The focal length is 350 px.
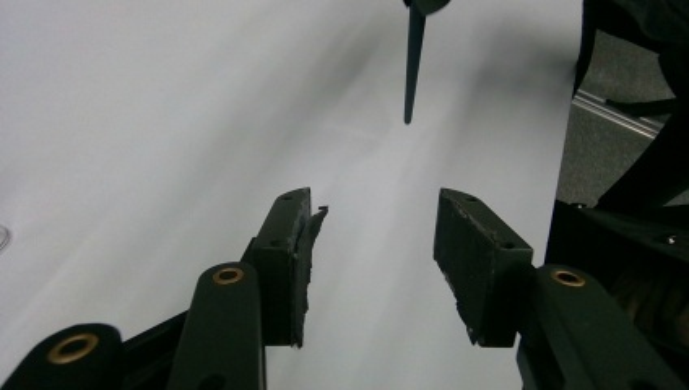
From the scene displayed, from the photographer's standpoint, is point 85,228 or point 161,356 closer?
point 161,356

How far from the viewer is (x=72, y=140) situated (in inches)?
9.11

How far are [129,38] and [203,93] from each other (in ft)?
0.28

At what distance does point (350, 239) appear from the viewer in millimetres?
225

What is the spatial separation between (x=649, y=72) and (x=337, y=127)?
1821 mm

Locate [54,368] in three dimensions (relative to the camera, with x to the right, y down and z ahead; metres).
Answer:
(-0.042, 0.025, 0.051)

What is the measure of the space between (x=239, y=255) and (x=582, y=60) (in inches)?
14.47

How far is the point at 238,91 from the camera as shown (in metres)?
0.27

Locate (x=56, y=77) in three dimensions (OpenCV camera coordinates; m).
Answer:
(-0.208, -0.085, 0.253)

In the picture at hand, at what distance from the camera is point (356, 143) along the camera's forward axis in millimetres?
261

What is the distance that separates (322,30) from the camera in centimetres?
31.2

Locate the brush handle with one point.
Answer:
(413,69)

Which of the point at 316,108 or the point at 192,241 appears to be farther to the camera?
the point at 316,108

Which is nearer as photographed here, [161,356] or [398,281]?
[161,356]

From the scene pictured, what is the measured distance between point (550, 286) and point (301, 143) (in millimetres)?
208

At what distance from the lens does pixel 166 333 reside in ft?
0.22

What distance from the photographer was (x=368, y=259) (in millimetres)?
221

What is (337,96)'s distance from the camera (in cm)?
27.9
